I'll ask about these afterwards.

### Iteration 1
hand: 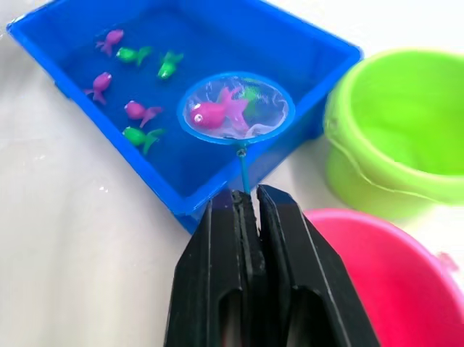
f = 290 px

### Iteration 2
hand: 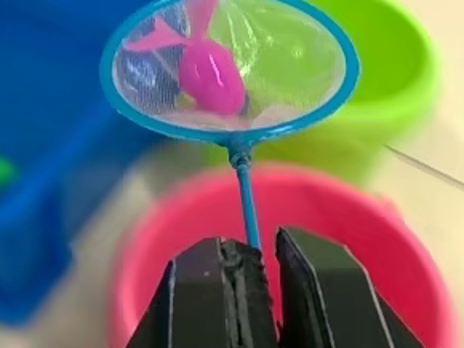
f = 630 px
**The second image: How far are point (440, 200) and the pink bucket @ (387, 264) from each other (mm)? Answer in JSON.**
{"answer_mm": 125}

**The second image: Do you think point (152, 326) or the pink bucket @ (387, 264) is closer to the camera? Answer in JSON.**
{"answer": "point (152, 326)"}

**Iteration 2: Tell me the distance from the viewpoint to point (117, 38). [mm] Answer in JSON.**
{"answer_mm": 194}

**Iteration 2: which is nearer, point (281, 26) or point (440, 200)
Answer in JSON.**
{"answer": "point (281, 26)"}

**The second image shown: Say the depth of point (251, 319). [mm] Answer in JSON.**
{"answer_mm": 69}

